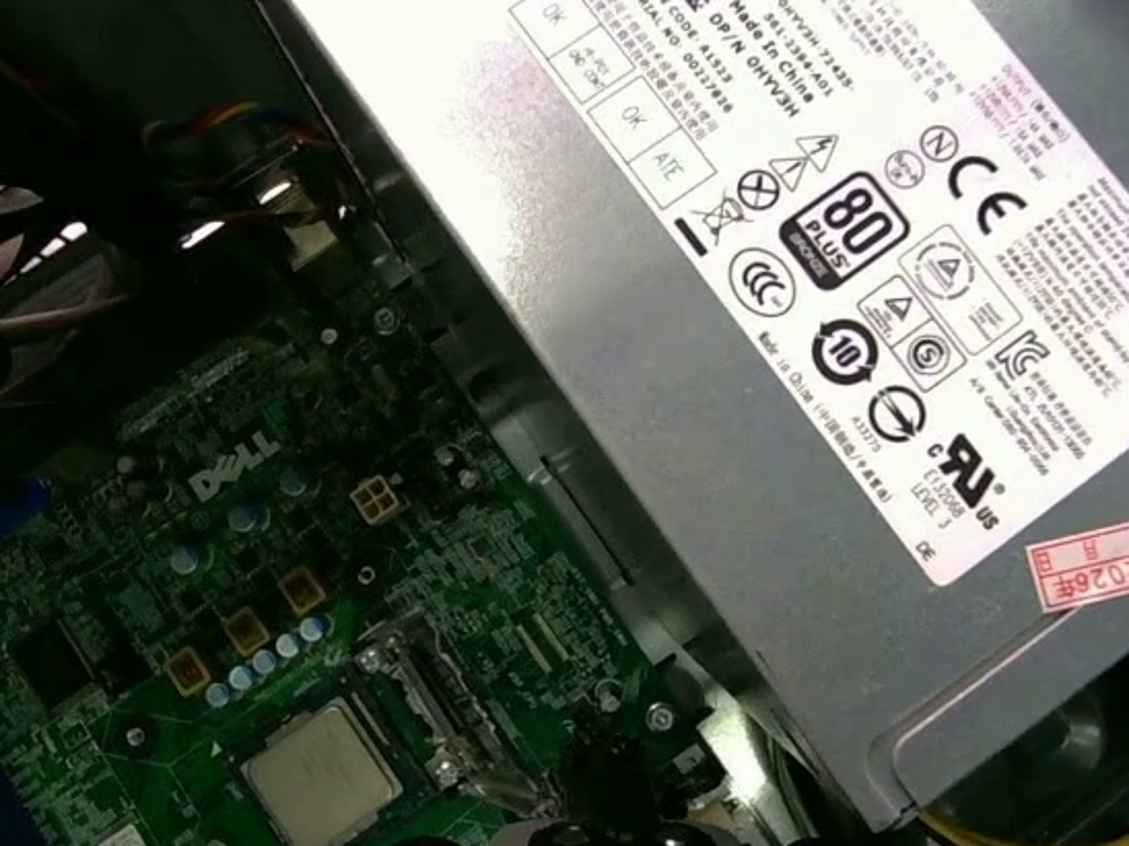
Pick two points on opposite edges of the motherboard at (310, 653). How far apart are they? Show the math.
Real size: about 15.9 cm
Opposite edges: (37, 828), (539, 508)
Size in the image = sqrt((539 - 37)^2 + (828 - 508)^2) = 595 px
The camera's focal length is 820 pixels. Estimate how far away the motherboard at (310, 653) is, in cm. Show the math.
Distance = focal length * real size / size in the image = 820 * 15.9 / 595 = 21.9 cm
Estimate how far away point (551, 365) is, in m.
0.09
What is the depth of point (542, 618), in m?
0.22
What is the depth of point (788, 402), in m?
0.08
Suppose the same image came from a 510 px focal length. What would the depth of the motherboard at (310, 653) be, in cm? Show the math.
Distance = focal length * real size / size in the image = 510 * 15.9 / 595 = 13.6 cm
